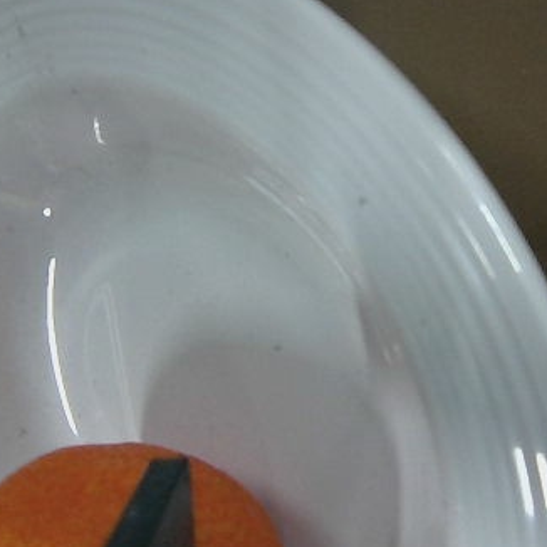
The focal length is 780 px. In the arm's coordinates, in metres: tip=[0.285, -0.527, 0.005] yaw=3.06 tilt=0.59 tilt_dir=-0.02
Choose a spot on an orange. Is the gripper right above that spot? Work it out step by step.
Orange: at (57, 509)
Going straight down, the gripper lands at: (413, 480)
Gap right in the picture ≈ -0.057 m
Gap up in the picture ≈ -0.003 m
Picture right, in the arm's axes = (cos(yaw), sin(yaw)) = (cos(3.06), sin(3.06)) = (-0.997, 0.082)
Picture up, in the arm's axes = (-sin(yaw), cos(yaw)) = (-0.082, -0.997)
Move = gap right × picture right + gap up × picture up = -0.057 × (-0.997, 0.082) + (-0.003) × (-0.082, -0.997) = (0.057, -0.002) m
New position = tip + move = (0.285, -0.527) + (0.057, -0.002) = (0.342, -0.529) m
Length of the move = √(0.057² + (-0.002)²) = 0.057 m
Lined up (within 0.02 m)? 0.057 ≥ 0.02, so no
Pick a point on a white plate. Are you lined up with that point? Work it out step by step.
White plate: at (155, 207)
Going straight down, the gripper lands at: (413, 480)
Gap right in the picture ≈ -0.066 m
Gap up in the picture ≈ 0.053 m
Picture right, in the arm's axes = (cos(yaw), sin(yaw)) = (cos(3.06), sin(3.06)) = (-0.997, 0.082)
Picture up, in the arm's axes = (-sin(yaw), cos(yaw)) = (-0.082, -0.997)
Move = gap right × picture right + gap up × picture up = -0.066 × (-0.997, 0.082) + 0.053 × (-0.082, -0.997) = (0.061, -0.058) m
New position = tip + move = (0.285, -0.527) + (0.061, -0.058) = (0.346, -0.585) m
Length of the move = √(0.061² + (-0.058)²) = 0.084 m
Lined up (within 0.02 m)? 0.084 ≥ 0.02, so no
